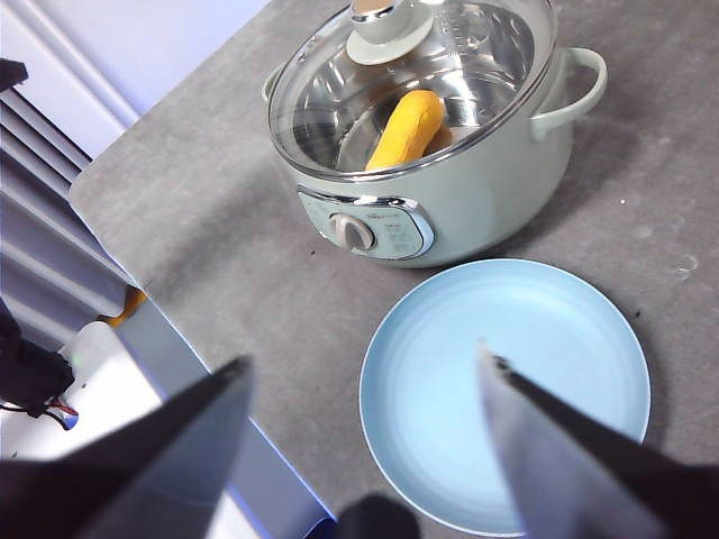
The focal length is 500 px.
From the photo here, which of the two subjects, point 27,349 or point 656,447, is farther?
point 27,349

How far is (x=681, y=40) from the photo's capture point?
0.50 meters

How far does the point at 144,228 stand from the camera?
64.8 centimetres

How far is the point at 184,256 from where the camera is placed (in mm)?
591

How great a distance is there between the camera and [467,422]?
36.7 centimetres

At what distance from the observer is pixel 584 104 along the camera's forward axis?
33.9cm

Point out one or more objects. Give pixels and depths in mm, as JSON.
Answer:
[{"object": "yellow corn", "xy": [407, 128], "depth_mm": 446}, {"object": "plate", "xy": [438, 382], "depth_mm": 392}]

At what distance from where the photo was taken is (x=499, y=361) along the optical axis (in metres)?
0.38

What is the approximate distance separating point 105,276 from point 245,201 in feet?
3.91

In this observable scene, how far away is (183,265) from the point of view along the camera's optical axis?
0.58m

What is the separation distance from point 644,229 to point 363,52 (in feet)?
0.86

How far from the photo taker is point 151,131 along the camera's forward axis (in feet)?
2.55

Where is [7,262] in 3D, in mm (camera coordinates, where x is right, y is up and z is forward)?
(-952, 15, 1340)

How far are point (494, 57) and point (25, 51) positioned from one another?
1242 mm

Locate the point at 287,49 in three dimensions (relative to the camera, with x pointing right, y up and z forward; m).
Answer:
(-0.123, 0.329, 0.767)

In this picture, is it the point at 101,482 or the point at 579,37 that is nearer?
the point at 101,482

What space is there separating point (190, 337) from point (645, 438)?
0.41m

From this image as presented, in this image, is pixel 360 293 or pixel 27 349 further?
pixel 27 349
